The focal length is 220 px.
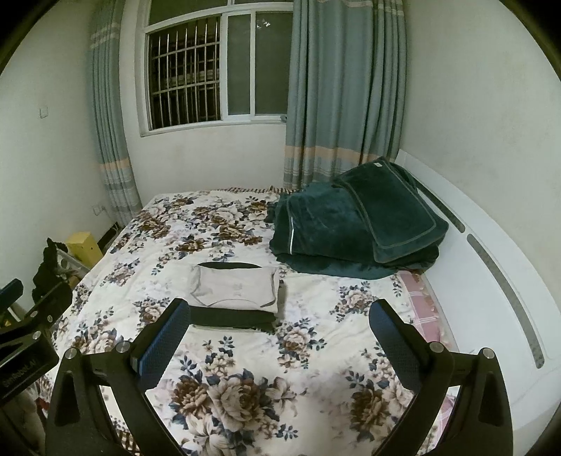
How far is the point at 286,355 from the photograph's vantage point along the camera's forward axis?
62.7 centimetres

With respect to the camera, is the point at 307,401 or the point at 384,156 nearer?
the point at 307,401

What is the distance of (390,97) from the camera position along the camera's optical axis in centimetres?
113.4

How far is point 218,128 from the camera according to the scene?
4.862 feet

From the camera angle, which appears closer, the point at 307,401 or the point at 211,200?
the point at 307,401

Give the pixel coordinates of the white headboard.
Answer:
[491, 245]

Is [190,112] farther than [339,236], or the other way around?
[190,112]

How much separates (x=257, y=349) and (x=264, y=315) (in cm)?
12.6

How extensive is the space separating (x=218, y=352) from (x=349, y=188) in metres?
0.955

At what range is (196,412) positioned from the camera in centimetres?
44.0

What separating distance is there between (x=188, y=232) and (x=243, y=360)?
2.516 ft

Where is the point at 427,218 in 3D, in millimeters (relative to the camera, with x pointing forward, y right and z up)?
(798, 673, 88)

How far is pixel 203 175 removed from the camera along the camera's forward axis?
66.69 inches

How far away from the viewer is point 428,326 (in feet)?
2.209

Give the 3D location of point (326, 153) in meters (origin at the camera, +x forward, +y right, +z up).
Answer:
(1.477, 0.358, 0.624)

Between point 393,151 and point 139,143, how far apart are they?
2.141 metres

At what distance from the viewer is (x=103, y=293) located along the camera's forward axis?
0.742 m

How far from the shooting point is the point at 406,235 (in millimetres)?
809
